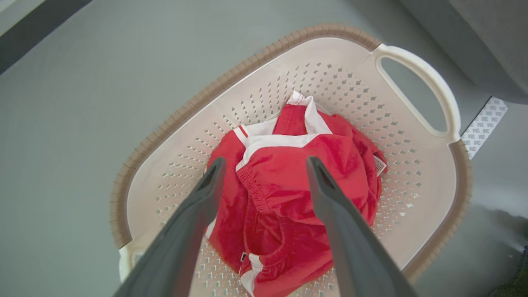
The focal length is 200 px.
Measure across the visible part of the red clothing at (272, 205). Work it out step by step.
True size ≈ 21.4 cm
Opposite edges: (216, 249), (363, 135)
Size in pixels = sqrt((363 - 216)^2 + (249 - 135)^2) = 186 px
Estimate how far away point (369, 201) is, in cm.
22.4
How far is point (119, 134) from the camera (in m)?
0.29
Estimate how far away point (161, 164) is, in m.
0.19
